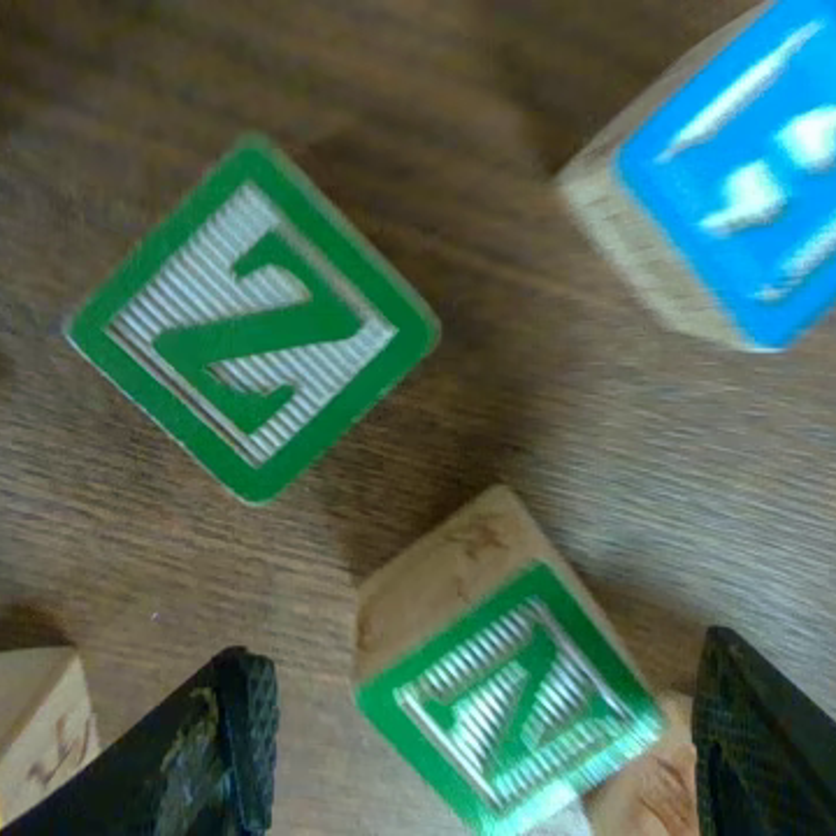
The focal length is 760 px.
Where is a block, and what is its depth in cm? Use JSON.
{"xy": [254, 326], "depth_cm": 8.3}
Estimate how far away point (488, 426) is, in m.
0.12
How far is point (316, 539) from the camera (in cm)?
12.0
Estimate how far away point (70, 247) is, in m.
0.11
